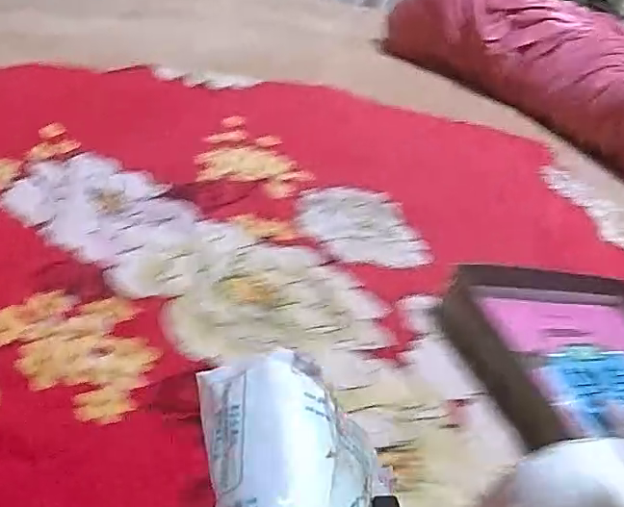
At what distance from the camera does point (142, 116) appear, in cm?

about 56 cm

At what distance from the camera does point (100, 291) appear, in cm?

about 34 cm

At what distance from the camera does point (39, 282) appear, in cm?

about 33 cm

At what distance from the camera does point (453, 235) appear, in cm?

about 54 cm

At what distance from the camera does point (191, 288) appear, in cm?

about 37 cm

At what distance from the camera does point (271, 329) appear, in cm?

about 35 cm

